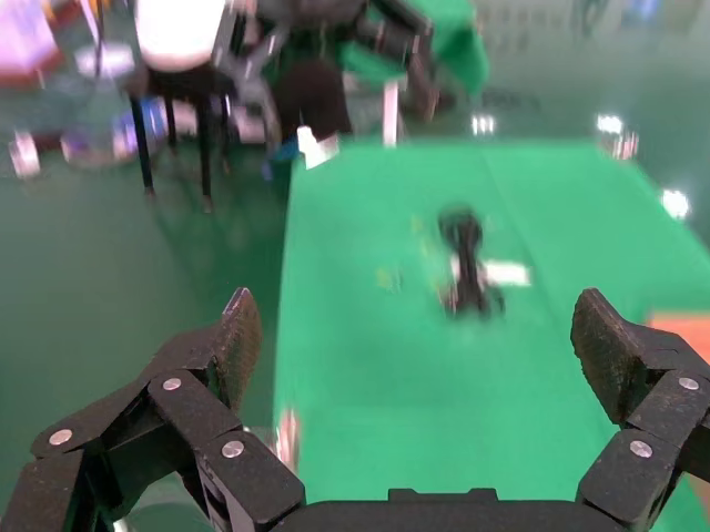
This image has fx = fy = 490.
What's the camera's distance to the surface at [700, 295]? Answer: About 59.9 centimeters from the camera.
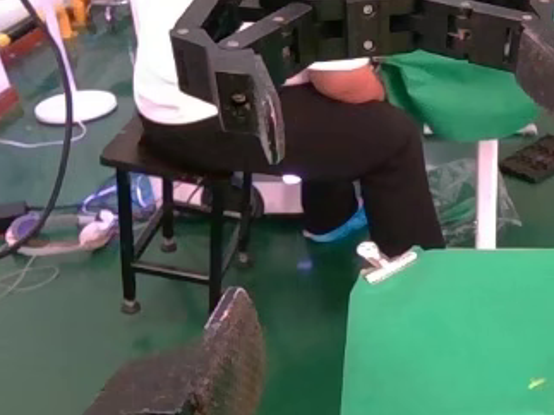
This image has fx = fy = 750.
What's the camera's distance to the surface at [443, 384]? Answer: About 71.0 centimeters from the camera.
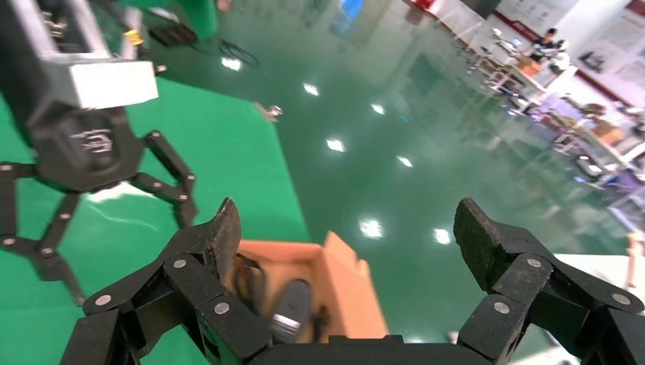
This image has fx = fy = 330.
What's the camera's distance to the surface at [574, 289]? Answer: About 9.3 centimeters from the camera.
